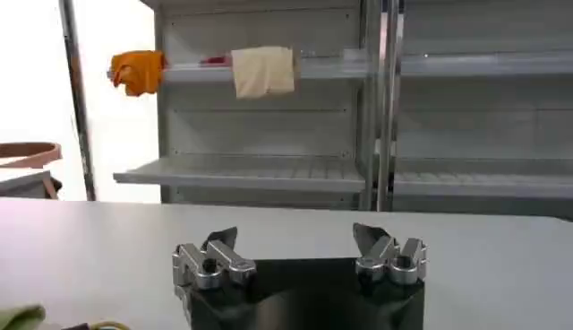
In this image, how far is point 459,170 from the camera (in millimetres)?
1082

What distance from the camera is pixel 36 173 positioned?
82.4 centimetres

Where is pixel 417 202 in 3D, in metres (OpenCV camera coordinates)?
(0.550, 0.135, 1.274)

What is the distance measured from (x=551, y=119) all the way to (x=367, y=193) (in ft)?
2.933

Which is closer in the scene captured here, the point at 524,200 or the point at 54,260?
the point at 54,260

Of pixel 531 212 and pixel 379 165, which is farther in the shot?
pixel 531 212

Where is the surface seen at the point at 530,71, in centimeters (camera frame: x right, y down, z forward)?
(70.0, -28.9, 85.4)

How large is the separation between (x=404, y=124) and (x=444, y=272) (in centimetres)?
103.1

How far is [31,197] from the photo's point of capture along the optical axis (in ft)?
2.719

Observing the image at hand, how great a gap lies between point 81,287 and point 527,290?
45.8 centimetres

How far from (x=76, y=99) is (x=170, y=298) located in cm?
190.2

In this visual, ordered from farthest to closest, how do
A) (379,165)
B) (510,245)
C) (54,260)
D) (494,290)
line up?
1. (379,165)
2. (510,245)
3. (54,260)
4. (494,290)

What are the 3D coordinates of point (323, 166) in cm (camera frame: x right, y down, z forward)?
(13.4, -1.8, 119.2)

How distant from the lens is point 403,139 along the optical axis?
1.275m

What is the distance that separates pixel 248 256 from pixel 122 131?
169.2 cm

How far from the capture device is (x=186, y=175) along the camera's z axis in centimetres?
105.9

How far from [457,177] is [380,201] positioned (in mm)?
341

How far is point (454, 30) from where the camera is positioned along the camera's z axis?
119.6 centimetres

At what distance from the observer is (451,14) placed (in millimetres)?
1186

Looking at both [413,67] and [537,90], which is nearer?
[413,67]

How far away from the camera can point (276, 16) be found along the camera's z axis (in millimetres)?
1273

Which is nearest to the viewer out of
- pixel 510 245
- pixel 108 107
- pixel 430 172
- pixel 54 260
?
pixel 54 260

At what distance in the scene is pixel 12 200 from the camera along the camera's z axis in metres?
0.575
